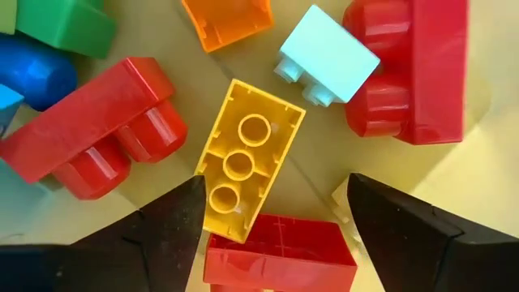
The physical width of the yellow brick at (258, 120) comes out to 30 millimetres.
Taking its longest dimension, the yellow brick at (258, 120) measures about 61 millimetres.
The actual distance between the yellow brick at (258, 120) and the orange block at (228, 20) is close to 42 millimetres.
